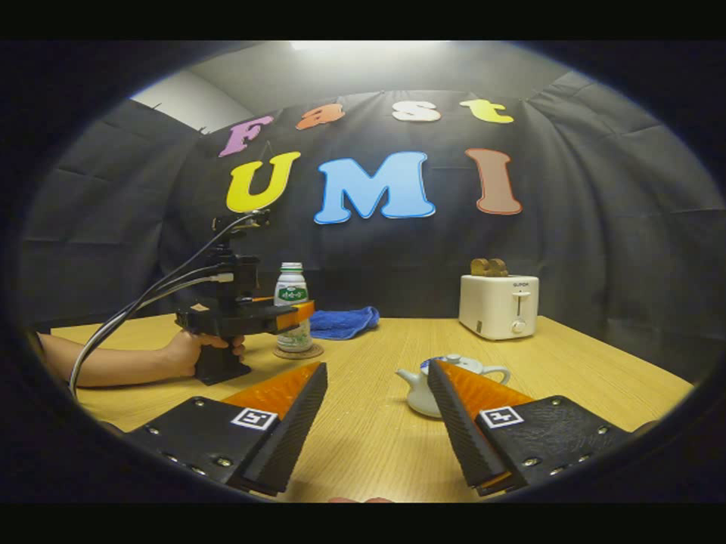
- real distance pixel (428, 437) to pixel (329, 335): 365mm.
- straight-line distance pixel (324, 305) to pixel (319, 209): 356mm.
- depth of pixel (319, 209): 720mm.
